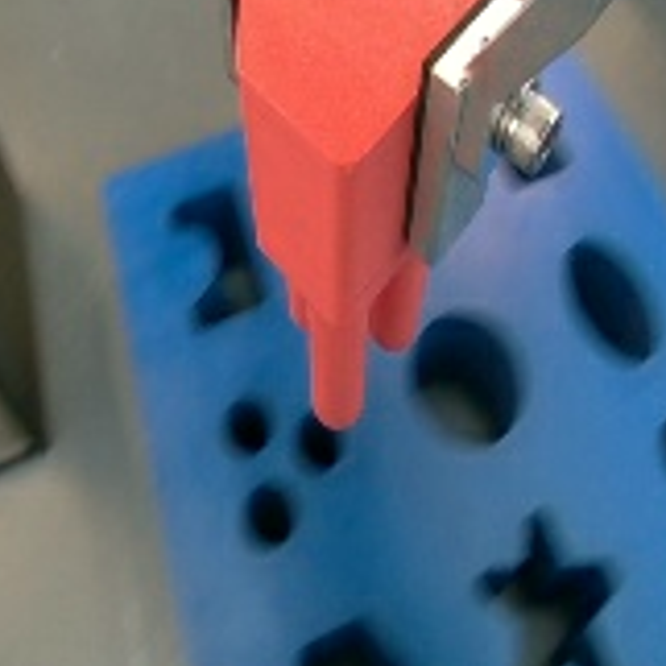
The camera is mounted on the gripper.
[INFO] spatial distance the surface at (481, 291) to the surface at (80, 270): 19.7 centimetres.
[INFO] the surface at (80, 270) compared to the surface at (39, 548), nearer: The surface at (39, 548).
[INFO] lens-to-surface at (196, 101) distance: 36.5 centimetres.
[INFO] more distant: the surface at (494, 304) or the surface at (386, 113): The surface at (494, 304).
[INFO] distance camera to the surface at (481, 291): 26.1 centimetres.
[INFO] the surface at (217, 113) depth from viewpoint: 36.2 centimetres.
